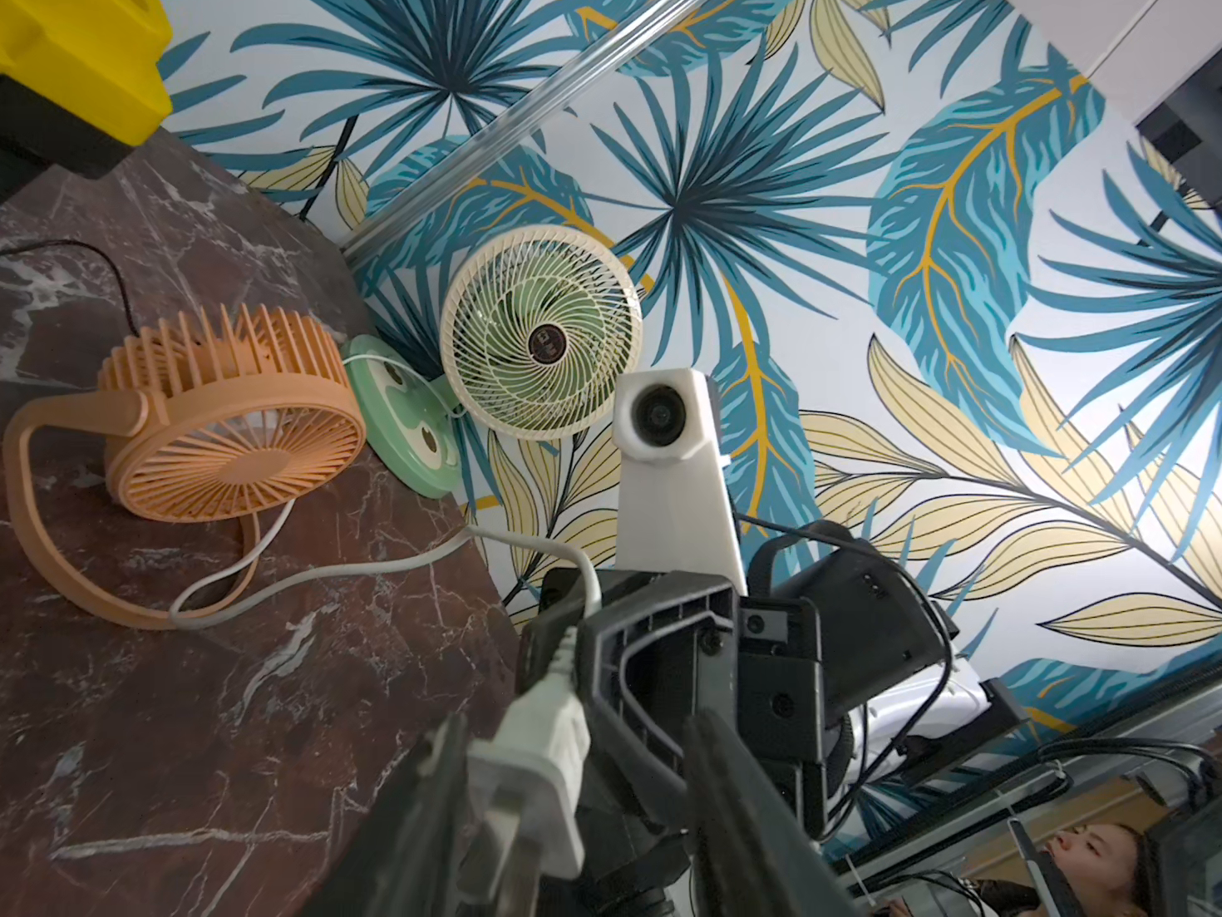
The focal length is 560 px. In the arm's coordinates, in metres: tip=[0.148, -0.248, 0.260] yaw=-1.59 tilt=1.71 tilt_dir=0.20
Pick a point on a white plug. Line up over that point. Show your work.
White plug: at (539, 769)
Where the gripper would land: (536, 753)
Offset right in the image ~ 0.001 m
Offset up in the image ~ -0.003 m
Image right, in the arm's axes = (cos(yaw), sin(yaw)) = (cos(-1.59), sin(-1.59)) = (-0.019, -1.000)
Image up, in the arm's axes = (-sin(yaw), cos(yaw)) = (1.000, -0.019)
Move = offset right * image right + offset up * image up = 0.001 * (-0.019, -1.000) + (-0.003) * (1.000, -0.019) = (-0.003, -0.001) m
Goal = tip + move = (0.148, -0.248) + (-0.003, -0.001) = (0.145, -0.249) m
Length of the move = sqrt((-0.003)**2 + (-0.001)**2) = 0.003 m
Lined up already (within 0.02 m)? 0.003 < 0.02, so yes
